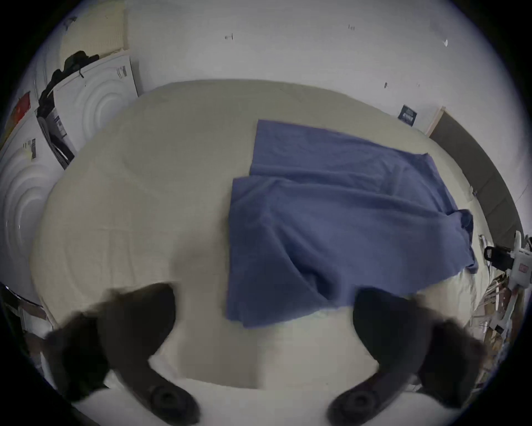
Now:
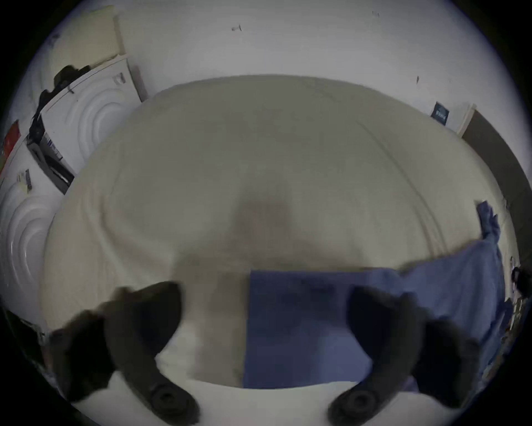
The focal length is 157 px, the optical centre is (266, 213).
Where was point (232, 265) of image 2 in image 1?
[223, 173]
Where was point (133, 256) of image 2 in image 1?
[156, 178]
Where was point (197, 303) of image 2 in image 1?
[201, 191]
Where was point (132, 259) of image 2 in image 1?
[155, 179]
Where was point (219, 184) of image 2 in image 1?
[216, 142]
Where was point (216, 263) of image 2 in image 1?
[214, 173]
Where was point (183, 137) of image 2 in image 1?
[189, 120]
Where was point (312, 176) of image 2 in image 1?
[271, 140]
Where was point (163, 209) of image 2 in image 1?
[179, 154]
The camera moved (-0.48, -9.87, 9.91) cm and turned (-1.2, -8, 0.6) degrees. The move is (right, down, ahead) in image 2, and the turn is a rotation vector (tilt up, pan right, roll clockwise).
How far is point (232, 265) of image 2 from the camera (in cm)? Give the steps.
Match in image 1: (223, 173)
Lens distortion: small
With the camera's turn undone = (223, 173) rotated by (1.2, 8, -0.6) degrees = (245, 171)
Disparity in y = 171 - 265 = -94 px
Pixels from centre = 171 - 213 = -42 px
Depth = (focal length * move down - pixels from centre * move ahead) / disparity = (157 * (-9.87) - (-42) * 9.91) / (-94) = (-1549.59 - (-416.22)) / (-94) = -1133.37 / (-94) = 12.1 cm
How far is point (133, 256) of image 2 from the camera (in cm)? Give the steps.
Match in image 1: (156, 178)
Lens distortion: too large to triangulate
Estimated depth ≈ 11.5 cm
